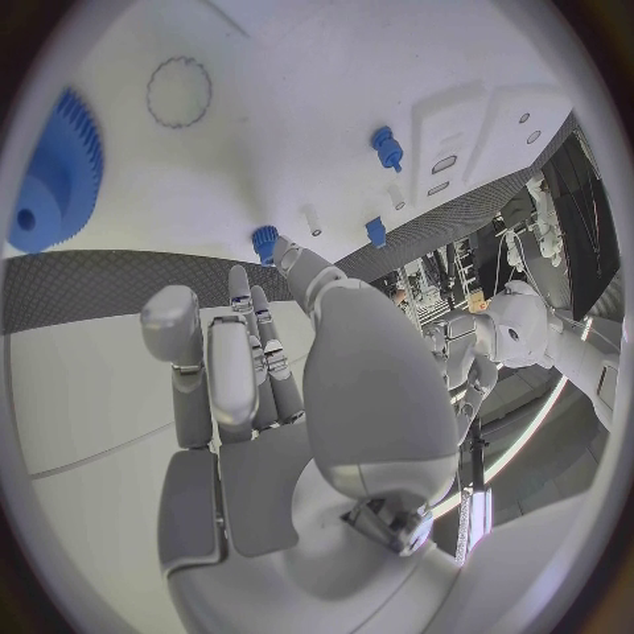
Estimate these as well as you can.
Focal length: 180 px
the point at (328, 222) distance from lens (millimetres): 163
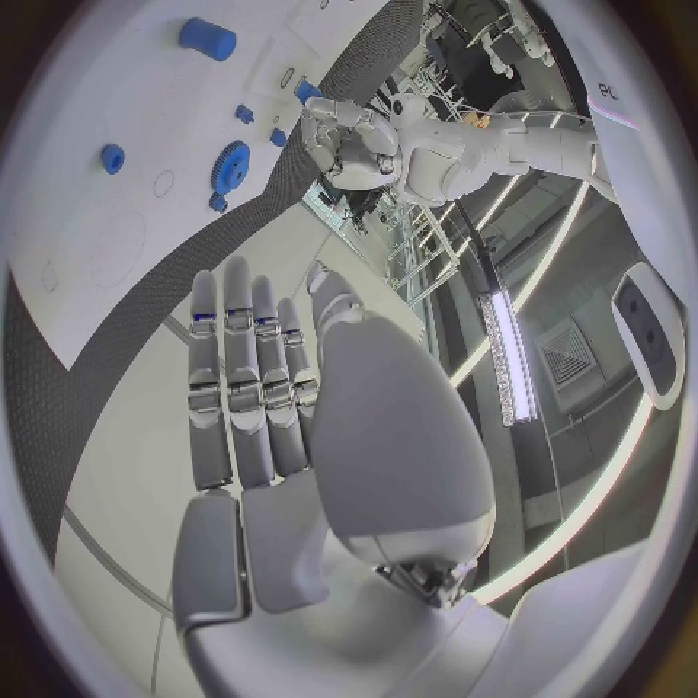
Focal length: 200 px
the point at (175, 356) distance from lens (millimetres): 782
